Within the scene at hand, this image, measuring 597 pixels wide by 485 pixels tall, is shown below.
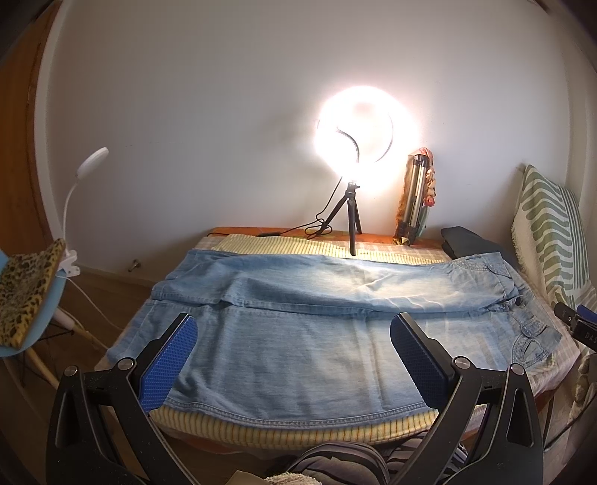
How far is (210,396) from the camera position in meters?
0.23

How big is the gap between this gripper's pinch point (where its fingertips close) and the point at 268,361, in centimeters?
21.6

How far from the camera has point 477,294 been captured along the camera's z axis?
405 mm

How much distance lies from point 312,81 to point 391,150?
0.28 m

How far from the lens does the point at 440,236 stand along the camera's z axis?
67.7 centimetres

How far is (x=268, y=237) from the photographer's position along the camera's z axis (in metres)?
0.64

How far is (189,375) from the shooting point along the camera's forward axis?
25.5cm

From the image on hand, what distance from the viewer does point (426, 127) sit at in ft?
1.71

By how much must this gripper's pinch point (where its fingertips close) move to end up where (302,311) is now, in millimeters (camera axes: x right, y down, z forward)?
(11, 78, 264)

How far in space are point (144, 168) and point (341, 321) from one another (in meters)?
0.78

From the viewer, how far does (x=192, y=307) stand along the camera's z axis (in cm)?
38.4

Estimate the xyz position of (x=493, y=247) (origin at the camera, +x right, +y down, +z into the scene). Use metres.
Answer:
(0.640, 0.005, 0.554)

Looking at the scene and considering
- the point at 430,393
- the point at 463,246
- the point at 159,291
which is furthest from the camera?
the point at 463,246

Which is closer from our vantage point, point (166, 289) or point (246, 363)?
point (246, 363)

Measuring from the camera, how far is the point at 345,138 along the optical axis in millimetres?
528

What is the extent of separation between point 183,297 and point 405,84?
74.5 centimetres

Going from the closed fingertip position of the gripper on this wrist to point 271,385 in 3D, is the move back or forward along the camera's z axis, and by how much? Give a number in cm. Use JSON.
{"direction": "forward", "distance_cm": 13.2}

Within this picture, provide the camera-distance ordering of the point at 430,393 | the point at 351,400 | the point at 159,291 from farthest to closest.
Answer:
1. the point at 159,291
2. the point at 351,400
3. the point at 430,393

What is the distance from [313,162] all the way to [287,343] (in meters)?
0.48

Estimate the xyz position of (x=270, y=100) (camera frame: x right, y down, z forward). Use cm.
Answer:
(-6.9, -39.5, 54.2)

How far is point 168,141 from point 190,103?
0.485 ft

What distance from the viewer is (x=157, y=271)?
86.5 centimetres

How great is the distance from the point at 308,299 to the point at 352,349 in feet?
0.42

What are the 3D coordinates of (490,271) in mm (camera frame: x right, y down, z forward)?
(501, 63, 441)

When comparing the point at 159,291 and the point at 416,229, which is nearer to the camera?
the point at 159,291

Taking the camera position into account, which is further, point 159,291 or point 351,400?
point 159,291

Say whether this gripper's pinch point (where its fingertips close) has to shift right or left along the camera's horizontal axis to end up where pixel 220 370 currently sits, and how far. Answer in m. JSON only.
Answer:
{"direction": "left", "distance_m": 0.103}
